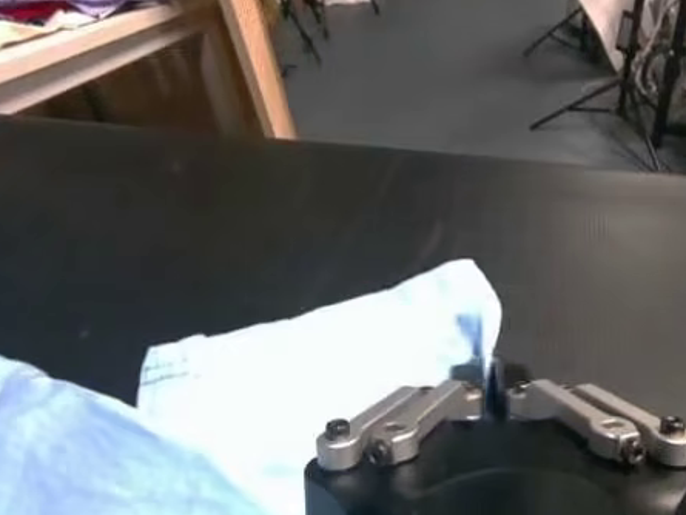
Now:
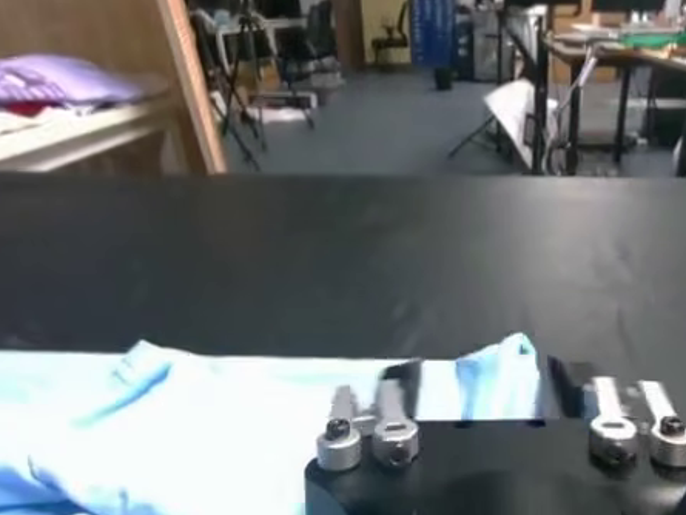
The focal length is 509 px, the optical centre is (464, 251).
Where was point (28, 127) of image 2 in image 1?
[35, 37]
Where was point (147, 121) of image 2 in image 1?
[180, 23]
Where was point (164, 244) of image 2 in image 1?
[135, 281]
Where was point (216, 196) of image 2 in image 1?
[223, 182]
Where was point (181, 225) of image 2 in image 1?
[165, 241]
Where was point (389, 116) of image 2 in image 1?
[461, 1]
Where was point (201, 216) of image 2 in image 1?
[196, 223]
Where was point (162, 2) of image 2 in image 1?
out of view
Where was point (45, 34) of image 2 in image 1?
out of view
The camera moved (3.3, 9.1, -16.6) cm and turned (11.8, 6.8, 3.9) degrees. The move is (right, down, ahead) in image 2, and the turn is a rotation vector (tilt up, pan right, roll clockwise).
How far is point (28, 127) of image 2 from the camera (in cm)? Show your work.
Same point in image 1: (35, 37)
Lens distortion: small
Without the rotation = (35, 37) rotated by (-11.8, -6.8, -3.9) degrees = (-60, 167)
Disparity in x = -60 − 28 = -88 px
Pixels from centre = -60 − 464 = -524 px
Depth = (focal length × move right − pixels from centre × move ahead) ÷ disparity = (509 × 3.3 − (-524) × (-16.6)) ÷ (-88) = (1679.7 − 8698.4) ÷ (-88) = -7018.7 ÷ (-88) = 79.8 cm
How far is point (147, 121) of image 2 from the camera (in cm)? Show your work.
Same point in image 1: (180, 23)
Lens distortion: small
Without the rotation = (180, 23) rotated by (-11.8, -6.8, -3.9) degrees = (105, 149)
Disparity in x = 105 − 147 = -42 px
Pixels from centre = 105 − 464 = -359 px
Depth = (focal length × move right − pixels from centre × move ahead) ÷ disparity = (509 × 3.3 − (-359) × (-16.6)) ÷ (-42) = (1679.7 − 5959.4) ÷ (-42) = -4279.7 ÷ (-42) = 101.9 cm
